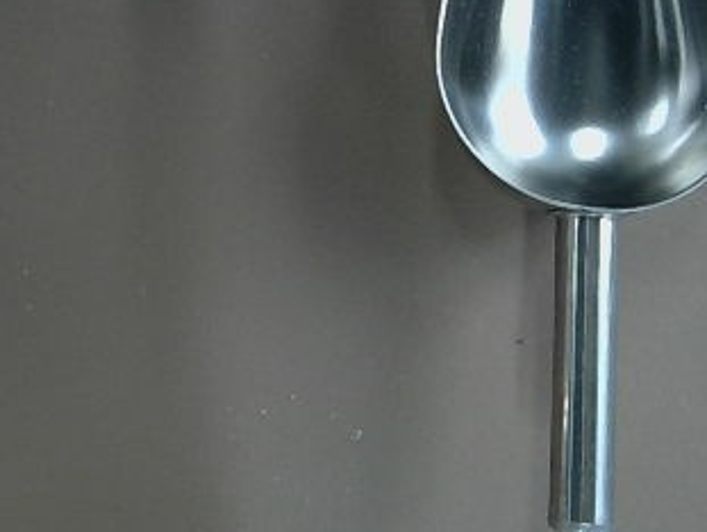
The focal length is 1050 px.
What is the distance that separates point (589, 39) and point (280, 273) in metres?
0.13

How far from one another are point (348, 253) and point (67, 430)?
0.375ft

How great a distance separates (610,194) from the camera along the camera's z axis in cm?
31.9

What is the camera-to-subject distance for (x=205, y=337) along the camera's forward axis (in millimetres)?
361

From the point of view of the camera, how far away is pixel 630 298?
14.35 inches

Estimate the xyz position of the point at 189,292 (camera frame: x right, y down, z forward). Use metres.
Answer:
(-0.056, 0.009, 0.359)

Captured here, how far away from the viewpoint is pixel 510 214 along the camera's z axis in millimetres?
361

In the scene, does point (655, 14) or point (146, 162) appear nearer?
point (655, 14)

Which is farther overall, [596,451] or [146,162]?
[146,162]

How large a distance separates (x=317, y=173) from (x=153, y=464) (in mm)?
115

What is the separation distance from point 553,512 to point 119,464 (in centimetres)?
14.7

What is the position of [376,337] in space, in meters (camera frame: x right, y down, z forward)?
(0.008, 0.024, 0.363)

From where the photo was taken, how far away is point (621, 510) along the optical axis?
0.37m

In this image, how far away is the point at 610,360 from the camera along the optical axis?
318 mm

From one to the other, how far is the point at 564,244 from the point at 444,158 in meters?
0.06

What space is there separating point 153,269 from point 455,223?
10.5 cm

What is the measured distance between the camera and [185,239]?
1.175 feet

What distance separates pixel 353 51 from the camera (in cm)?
35.5

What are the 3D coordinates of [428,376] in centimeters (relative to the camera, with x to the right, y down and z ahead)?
(2.6, 3.8, 36.4)

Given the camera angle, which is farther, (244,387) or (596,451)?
(244,387)

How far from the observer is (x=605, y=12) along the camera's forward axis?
33.3 centimetres
